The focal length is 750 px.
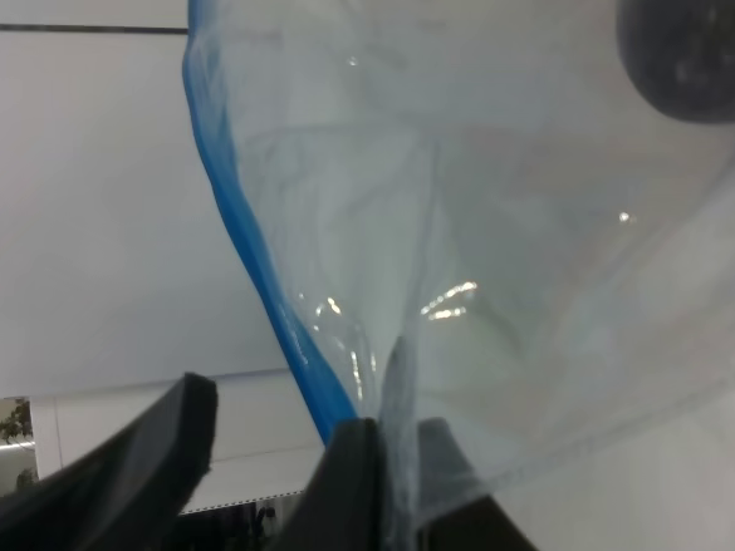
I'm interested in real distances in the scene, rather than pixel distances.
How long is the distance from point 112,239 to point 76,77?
0.574ft

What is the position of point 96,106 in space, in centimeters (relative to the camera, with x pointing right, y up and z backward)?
(-25.8, 16.1, -72.4)

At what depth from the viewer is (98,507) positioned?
10.6 centimetres

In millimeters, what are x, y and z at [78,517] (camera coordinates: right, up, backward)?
(-38, -32, -100)

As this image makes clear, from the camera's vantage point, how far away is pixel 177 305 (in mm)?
873

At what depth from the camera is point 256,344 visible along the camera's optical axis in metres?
0.946

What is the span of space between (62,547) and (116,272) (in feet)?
2.515

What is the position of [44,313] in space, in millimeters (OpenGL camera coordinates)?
(-347, -41, -818)

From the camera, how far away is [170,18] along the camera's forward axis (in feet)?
2.276

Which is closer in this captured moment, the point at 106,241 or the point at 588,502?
the point at 588,502

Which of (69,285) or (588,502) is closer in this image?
(588,502)

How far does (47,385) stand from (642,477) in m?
0.731

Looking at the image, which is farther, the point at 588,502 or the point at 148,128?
the point at 148,128

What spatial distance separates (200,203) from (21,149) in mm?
180

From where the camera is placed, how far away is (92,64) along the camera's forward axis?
703 mm

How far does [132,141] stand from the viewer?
75.5cm

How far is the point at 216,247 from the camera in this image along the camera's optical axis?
2.790 feet

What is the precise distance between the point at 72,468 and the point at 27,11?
0.642 metres

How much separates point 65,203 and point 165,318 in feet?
0.586

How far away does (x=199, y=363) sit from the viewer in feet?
3.031

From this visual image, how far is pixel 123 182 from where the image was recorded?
0.774 m
